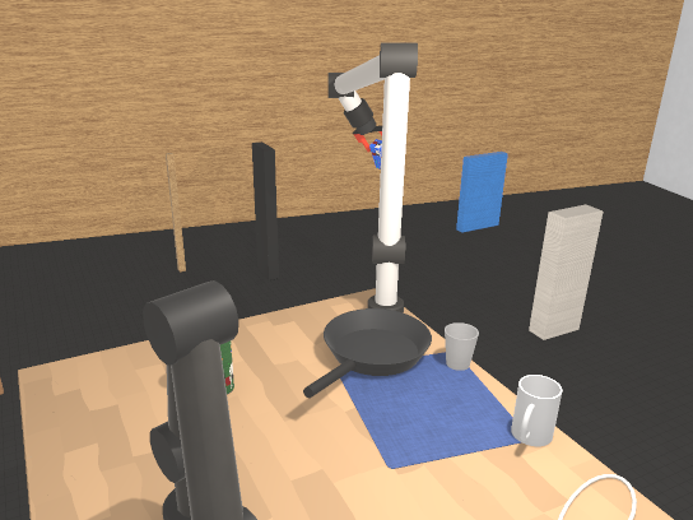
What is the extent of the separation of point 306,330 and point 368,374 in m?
0.233

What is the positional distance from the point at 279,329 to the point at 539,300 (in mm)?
1622

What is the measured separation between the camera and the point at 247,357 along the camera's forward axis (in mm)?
1382

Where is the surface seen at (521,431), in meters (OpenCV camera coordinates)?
(0.302, 0.297, 1.093)

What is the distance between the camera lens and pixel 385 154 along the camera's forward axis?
4.563 feet

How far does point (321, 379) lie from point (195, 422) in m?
0.473

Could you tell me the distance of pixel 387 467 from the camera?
107.9cm

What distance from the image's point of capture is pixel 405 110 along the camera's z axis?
1.352 metres

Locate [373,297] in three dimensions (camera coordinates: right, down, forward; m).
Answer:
(0.068, 0.095, 1.580)

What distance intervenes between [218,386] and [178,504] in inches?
11.00

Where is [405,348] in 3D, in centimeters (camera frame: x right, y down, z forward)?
(13.3, 20.1, 142.0)

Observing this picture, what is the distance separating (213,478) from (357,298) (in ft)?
3.087

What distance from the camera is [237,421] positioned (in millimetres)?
1180

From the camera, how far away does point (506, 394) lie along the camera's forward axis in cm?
128.0

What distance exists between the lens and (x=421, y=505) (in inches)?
39.47

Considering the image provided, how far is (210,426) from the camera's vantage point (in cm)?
74.6

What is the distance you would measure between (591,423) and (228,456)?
6.127ft

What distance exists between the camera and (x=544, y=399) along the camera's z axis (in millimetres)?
1095
